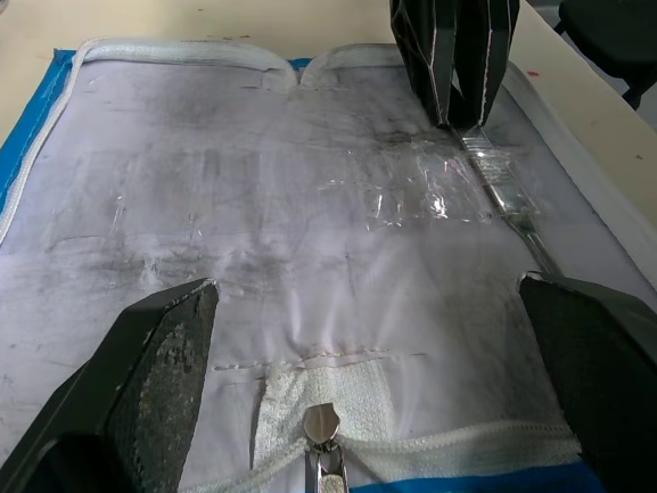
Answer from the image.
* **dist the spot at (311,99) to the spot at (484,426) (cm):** 11.7
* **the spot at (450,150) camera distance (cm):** 13.7
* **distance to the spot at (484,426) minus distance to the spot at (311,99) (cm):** -7.2
